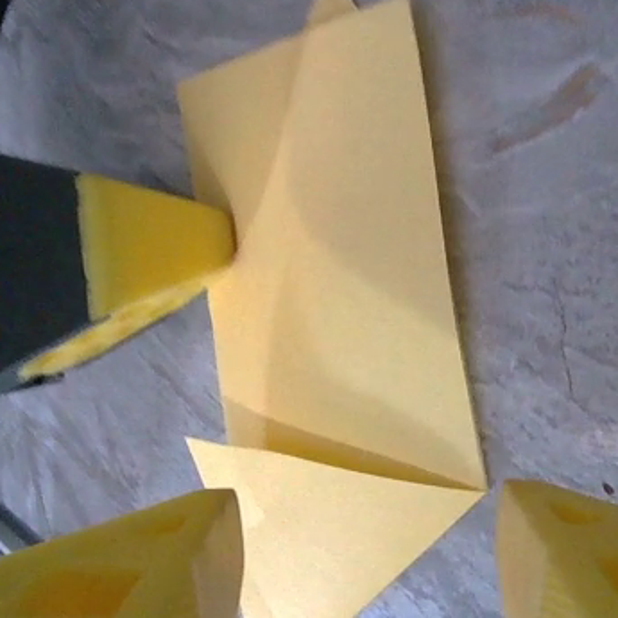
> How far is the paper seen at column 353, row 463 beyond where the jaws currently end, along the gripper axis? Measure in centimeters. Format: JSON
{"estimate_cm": 6.3}
